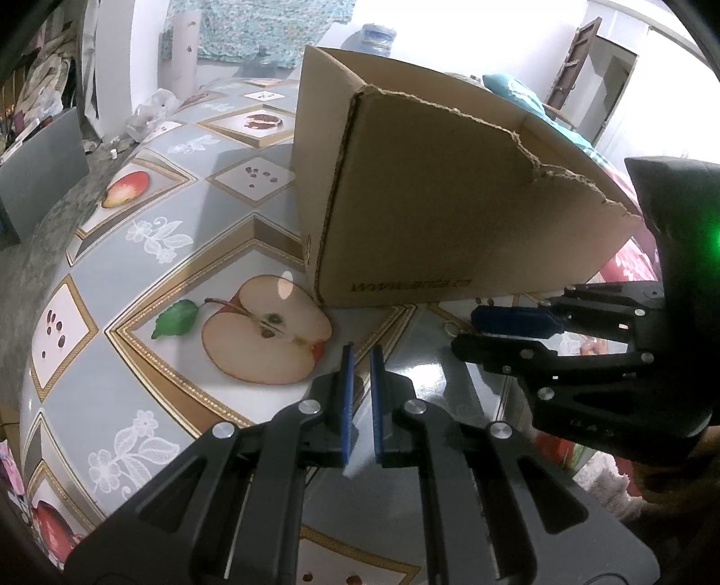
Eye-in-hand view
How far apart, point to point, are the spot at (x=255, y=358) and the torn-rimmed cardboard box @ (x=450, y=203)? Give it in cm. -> 11.3
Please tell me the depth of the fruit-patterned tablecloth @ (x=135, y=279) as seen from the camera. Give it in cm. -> 12.7
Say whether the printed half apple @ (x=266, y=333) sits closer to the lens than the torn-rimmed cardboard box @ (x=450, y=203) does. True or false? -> False.
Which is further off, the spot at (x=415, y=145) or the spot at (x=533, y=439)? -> spot at (x=533, y=439)
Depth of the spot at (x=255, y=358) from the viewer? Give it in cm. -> 12.5
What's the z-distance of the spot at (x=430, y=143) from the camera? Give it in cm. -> 7.9
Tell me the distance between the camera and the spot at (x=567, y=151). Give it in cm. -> 23.2
